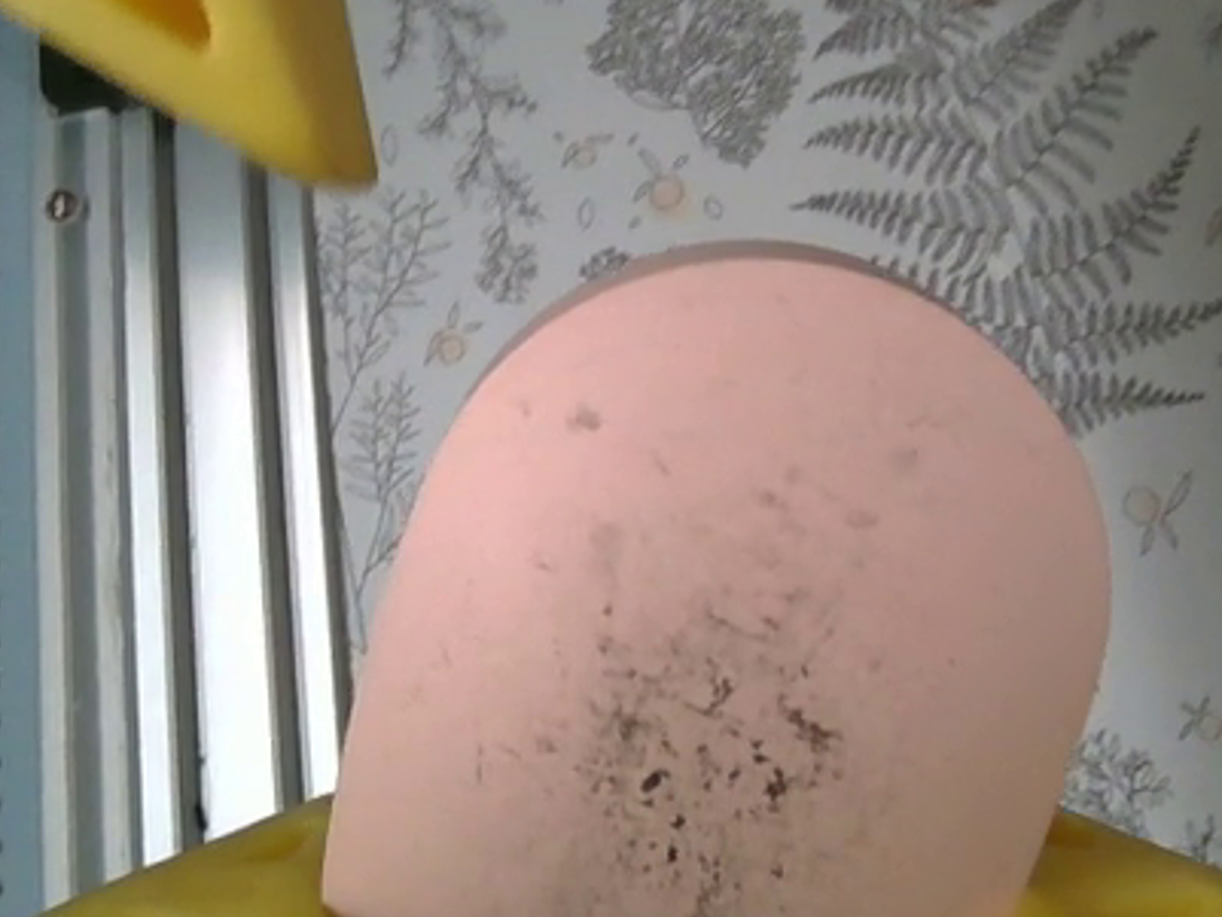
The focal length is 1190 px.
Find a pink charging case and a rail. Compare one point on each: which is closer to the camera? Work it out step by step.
Pink charging case: at (714, 708), depth ≈ 6.4 cm
Rail: at (199, 583), depth ≈ 32.8 cm
Compare the depths: 6.4 < 32.8
Closer: pink charging case
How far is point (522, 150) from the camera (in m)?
0.33
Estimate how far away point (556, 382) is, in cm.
6.4
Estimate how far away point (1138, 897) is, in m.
0.07
